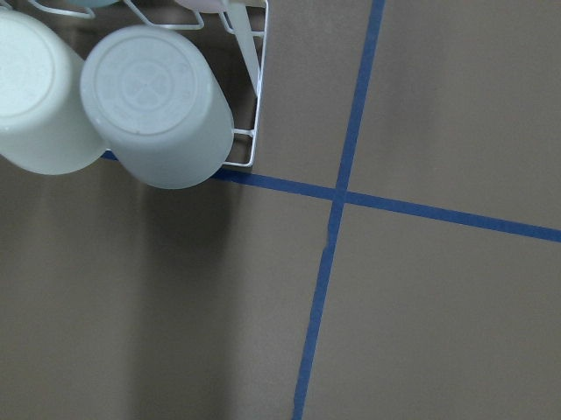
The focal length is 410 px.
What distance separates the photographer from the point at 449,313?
0.339 metres

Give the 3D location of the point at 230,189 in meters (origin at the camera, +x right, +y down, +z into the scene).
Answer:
(-0.043, -0.016, 0.335)

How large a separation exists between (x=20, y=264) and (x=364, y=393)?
31.0 centimetres

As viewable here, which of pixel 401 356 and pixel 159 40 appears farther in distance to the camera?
pixel 401 356

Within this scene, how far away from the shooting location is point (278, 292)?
0.339m

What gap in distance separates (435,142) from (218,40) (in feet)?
0.635

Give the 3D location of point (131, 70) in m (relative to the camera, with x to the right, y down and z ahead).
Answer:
(-0.065, -0.060, 0.176)

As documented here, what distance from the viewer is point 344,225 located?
1.101 ft

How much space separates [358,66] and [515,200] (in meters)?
0.170

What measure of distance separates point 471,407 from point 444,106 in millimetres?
255

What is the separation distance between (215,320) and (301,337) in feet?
0.244

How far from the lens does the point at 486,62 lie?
327mm

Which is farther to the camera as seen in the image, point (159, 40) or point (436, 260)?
point (436, 260)

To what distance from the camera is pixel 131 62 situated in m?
0.176

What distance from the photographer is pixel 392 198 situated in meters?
0.334

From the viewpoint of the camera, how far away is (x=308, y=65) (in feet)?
1.075

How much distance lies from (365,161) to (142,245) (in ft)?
0.647

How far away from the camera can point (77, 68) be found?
19.2cm

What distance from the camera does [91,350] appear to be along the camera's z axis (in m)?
0.343

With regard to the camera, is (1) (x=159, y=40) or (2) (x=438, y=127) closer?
(1) (x=159, y=40)

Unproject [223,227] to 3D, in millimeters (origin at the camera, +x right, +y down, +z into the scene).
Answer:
(-48, 16, 337)
